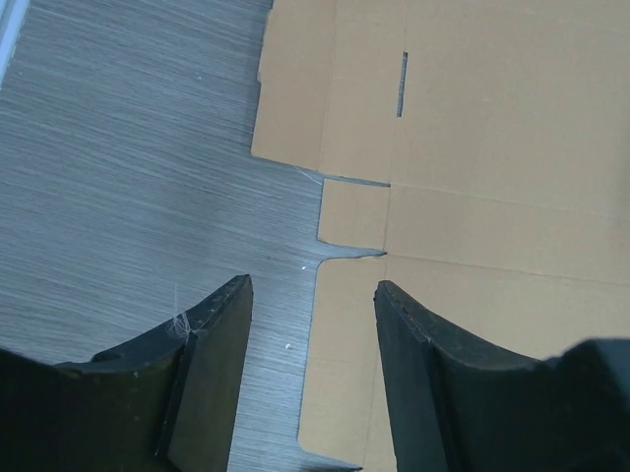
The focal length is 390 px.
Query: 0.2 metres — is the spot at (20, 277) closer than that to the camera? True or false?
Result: False.
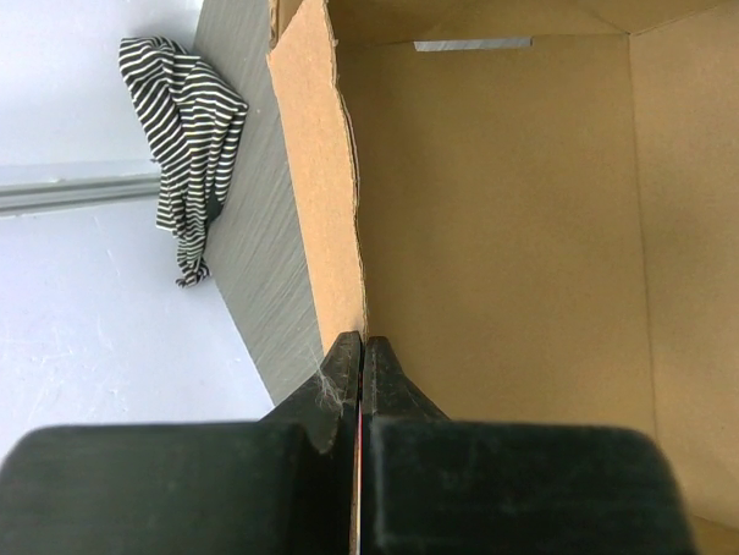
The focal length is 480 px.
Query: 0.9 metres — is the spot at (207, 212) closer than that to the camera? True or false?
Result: True.
